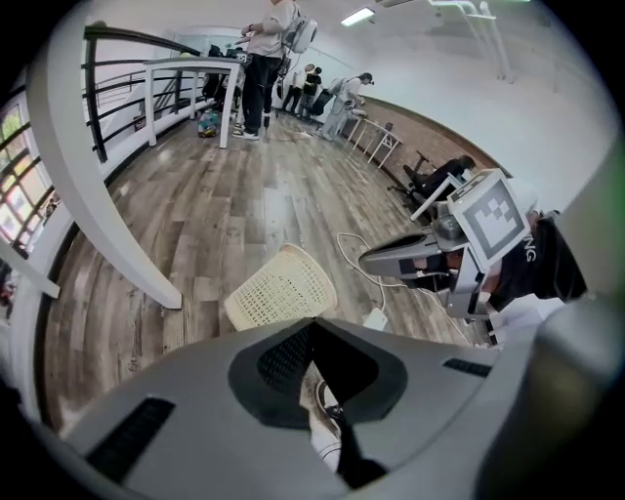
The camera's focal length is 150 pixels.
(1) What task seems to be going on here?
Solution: Possibly handling a basket with grippers
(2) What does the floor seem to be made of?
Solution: The floor seems to be made of wood or wood-look planks.
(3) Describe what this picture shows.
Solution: A wide-angle view from a gripper shows a cream-coloured basket on a plank floor, another gripper with a black and white marker on the right, and several people and tables in the room behind.
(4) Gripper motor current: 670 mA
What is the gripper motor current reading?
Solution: The gripper motor current is 670 mA.
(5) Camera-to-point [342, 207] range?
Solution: around 45.4 inches
